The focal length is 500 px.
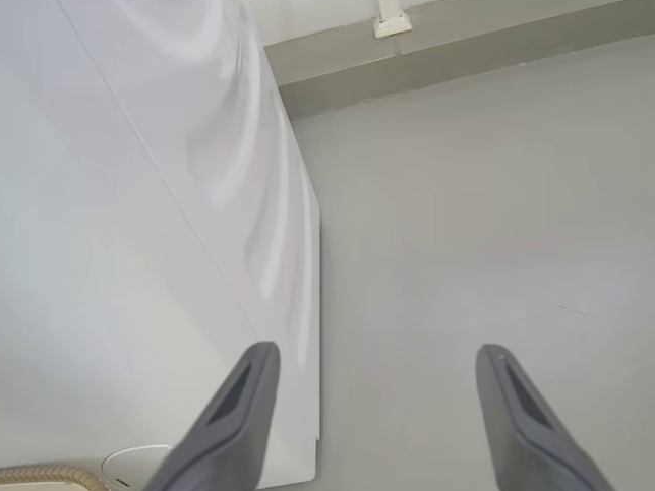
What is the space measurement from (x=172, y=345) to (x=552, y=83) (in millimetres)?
770

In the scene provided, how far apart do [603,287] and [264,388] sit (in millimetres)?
508

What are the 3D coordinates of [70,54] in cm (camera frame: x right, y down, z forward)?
(-10.5, -7.7, 21.3)

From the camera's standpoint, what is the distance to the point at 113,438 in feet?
1.183

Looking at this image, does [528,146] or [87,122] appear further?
[528,146]

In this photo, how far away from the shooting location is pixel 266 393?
9.0 centimetres

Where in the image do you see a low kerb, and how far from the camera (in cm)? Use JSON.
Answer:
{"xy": [525, 24], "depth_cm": 84.4}

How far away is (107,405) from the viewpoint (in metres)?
0.330

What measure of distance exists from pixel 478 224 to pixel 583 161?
17.9cm

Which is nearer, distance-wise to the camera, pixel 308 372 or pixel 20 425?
pixel 20 425

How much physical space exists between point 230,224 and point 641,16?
2.809ft

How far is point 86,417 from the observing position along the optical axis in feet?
1.116

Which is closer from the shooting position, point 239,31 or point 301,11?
point 239,31

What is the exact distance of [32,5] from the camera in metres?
0.195

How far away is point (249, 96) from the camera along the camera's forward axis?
1.547ft

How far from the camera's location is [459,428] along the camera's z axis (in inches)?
17.02

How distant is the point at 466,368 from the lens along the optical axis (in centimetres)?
47.7

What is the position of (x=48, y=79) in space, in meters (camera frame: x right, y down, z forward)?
(-0.106, -0.062, 0.197)
